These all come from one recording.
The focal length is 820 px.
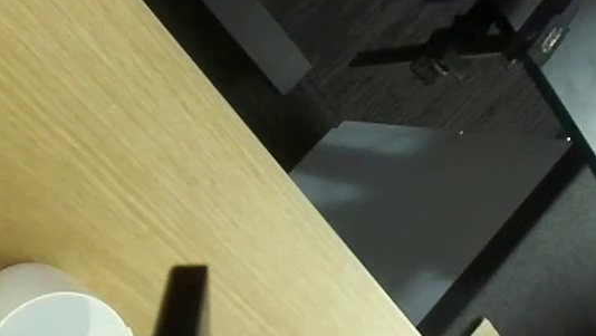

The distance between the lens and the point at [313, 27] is 132.3 centimetres.
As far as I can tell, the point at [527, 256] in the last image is 83.7 centimetres from the camera.
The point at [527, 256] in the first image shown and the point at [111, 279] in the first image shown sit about 49.7 centimetres from each other.
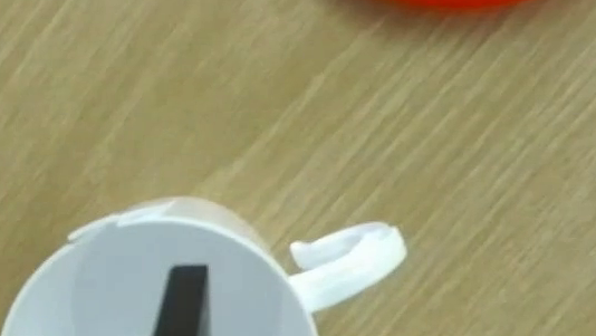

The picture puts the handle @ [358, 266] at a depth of 19.1 centimetres.
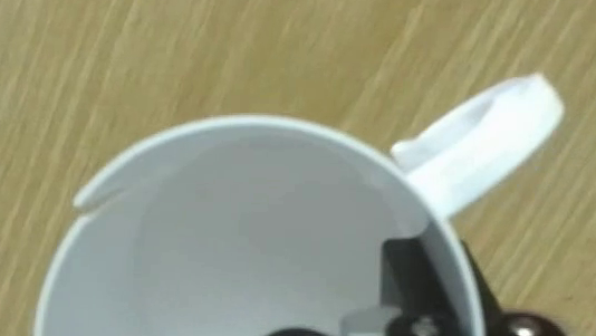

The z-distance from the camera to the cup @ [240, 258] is 19.7 centimetres.
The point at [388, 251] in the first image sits 97.8 centimetres from the camera.
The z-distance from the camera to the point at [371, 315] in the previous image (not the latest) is 26.7 centimetres.
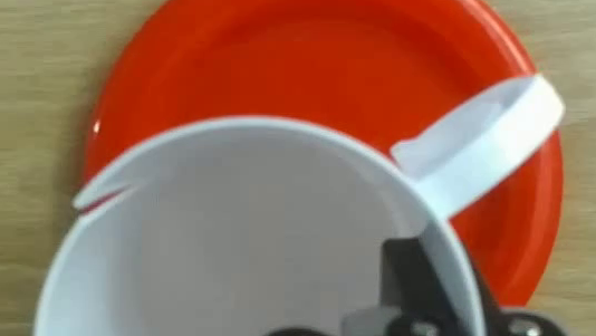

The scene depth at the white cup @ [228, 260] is 19.8 centimetres.
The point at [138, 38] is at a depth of 23.3 centimetres.
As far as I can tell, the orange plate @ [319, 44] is 24.0 centimetres from the camera.
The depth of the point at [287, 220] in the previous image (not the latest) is 19.1 centimetres.
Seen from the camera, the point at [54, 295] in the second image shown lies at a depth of 17.8 centimetres.
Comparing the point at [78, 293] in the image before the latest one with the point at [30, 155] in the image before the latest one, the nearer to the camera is the point at [78, 293] in the image before the latest one.
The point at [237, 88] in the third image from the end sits 25.9 centimetres from the camera.
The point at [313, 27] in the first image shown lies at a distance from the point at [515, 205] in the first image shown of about 55.5 centimetres.
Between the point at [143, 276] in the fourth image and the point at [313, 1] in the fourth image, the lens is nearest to the point at [143, 276] in the fourth image.
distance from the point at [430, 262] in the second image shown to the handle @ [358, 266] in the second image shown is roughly 8.2 centimetres
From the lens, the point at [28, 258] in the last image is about 23.7 centimetres away.
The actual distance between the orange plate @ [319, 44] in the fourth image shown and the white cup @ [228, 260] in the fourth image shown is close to 7.6 centimetres.
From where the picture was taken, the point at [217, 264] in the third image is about 19.7 centimetres away.
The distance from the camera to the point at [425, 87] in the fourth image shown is 24.2 centimetres.
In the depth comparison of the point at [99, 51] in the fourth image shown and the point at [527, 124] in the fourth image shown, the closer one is the point at [527, 124] in the fourth image shown.
